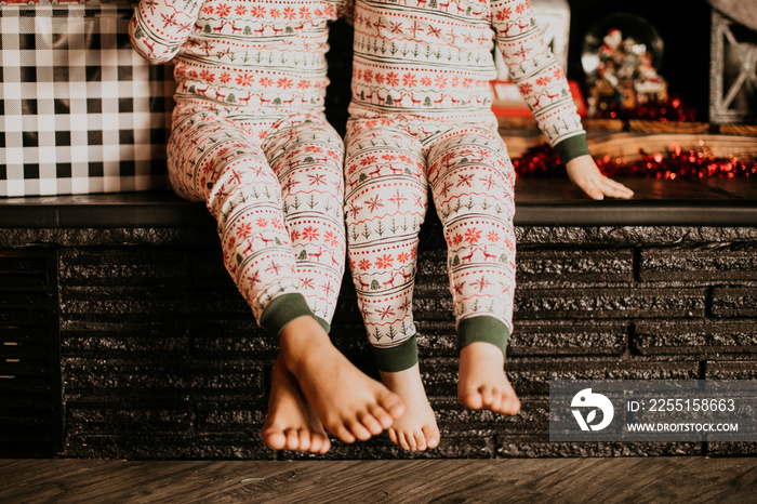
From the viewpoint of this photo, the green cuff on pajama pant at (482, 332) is 140.0 centimetres away.
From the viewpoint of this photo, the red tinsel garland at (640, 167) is 198.7 centimetres away.
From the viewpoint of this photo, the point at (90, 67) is 174.7 centimetres away.
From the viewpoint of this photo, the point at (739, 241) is 163.4 centimetres away.
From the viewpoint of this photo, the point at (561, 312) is 165.4 centimetres away.
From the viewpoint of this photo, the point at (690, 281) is 165.2 centimetres away.
